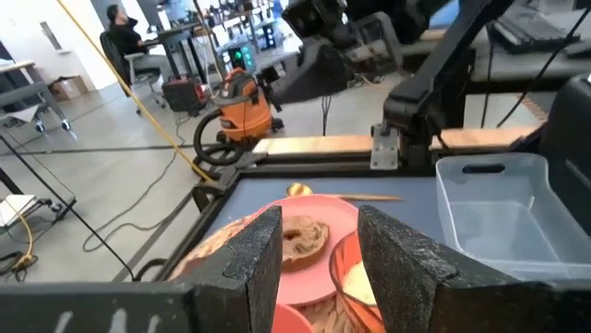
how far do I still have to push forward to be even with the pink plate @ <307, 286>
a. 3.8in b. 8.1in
b. 8.1in
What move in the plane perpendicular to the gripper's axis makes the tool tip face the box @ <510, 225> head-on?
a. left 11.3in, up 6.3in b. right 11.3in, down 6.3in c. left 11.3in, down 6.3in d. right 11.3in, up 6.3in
b. right 11.3in, down 6.3in
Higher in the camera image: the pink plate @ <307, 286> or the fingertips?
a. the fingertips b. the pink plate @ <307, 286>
a. the fingertips
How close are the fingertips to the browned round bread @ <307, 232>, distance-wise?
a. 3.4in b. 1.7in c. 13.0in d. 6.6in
c. 13.0in
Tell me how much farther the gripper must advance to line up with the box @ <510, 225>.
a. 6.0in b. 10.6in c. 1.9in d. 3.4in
b. 10.6in
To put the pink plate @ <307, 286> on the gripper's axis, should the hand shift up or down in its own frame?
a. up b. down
b. down
